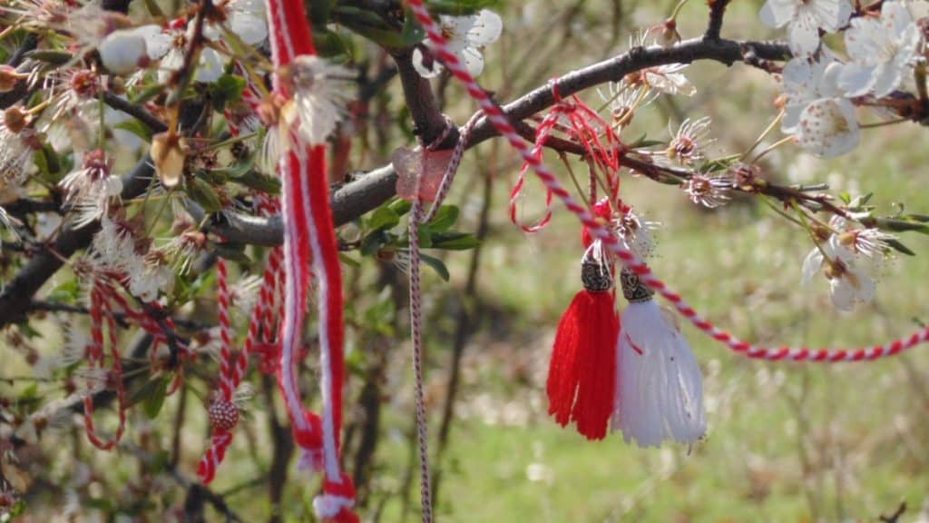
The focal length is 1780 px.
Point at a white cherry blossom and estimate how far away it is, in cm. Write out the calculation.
Location: (818, 107)
Opposite edges: (799, 58), (836, 155)
Size in the image = √((836 - 799)² + (155 - 58)²) = 104 px
Real size ≈ 2.3 cm
Distance from the camera = focal length × real size / size in the image = 1780 × 2.3 / 104 = 39.4 cm
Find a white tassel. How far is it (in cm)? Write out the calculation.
Location: (657, 380)
Opposite edges: (636, 278), (666, 439)
Size in the image = √((666 - 636)² + (439 - 278)²) = 164 px
Real size ≈ 4.2 cm
Distance from the camera = focal length × real size / size in the image = 1780 × 4.2 / 164 = 45.6 cm
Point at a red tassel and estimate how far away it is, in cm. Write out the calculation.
Location: (585, 363)
Opposite edges: (580, 432), (591, 292)
Size in the image = √((591 - 580)² + (432 - 292)²) = 140 px
Real size ≈ 3.6 cm
Distance from the camera = focal length × real size / size in the image = 1780 × 3.6 / 140 = 45.8 cm
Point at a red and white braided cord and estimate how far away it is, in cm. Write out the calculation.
Location: (97, 362)
Opposite edges: (99, 281), (106, 449)
Size in the image = √((106 - 99)² + (449 - 281)²) = 168 px
Real size ≈ 4.7 cm
Distance from the camera = focal length × real size / size in the image = 1780 × 4.7 / 168 = 49.8 cm
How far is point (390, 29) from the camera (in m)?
0.395
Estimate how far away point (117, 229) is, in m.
0.443
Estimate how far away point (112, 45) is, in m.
0.367
